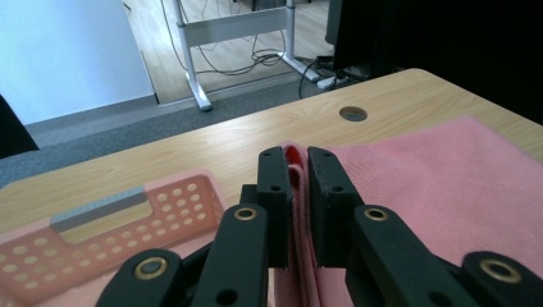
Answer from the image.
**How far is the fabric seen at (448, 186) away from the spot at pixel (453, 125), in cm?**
12.9

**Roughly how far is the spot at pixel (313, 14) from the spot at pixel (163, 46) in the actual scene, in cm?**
164.4

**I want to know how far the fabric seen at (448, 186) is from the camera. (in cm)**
34.6

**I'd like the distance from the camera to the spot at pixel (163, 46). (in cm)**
248.9

